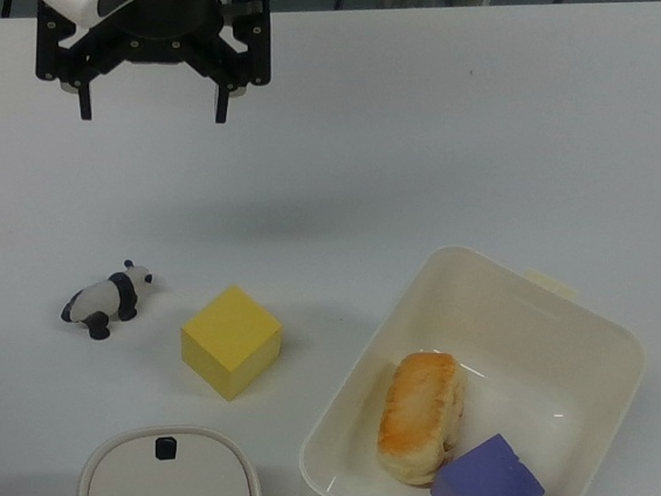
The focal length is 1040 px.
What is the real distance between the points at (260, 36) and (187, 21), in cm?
6.2
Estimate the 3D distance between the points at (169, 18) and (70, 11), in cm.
8.4
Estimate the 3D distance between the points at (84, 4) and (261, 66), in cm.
17.8
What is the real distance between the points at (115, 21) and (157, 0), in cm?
3.6
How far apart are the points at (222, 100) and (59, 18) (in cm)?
12.7
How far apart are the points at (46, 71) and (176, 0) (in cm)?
12.6
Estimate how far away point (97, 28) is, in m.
0.630
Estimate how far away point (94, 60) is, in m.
0.653
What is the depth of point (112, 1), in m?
0.531
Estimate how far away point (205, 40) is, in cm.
64.4
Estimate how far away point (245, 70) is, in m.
0.678
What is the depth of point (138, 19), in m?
0.588
